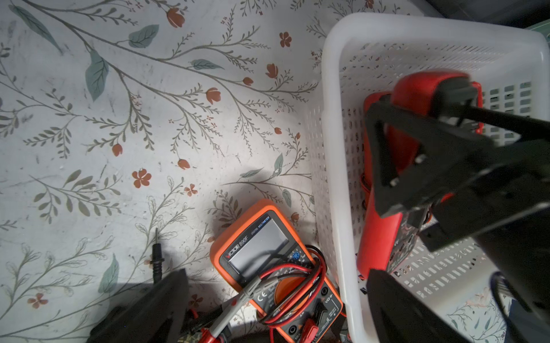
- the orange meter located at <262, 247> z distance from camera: 0.19 metres
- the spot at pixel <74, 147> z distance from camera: 0.17 metres
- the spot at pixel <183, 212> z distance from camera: 0.20 metres
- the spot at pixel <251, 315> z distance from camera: 0.24 metres
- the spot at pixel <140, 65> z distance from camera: 0.18 metres
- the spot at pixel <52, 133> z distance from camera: 0.16 metres
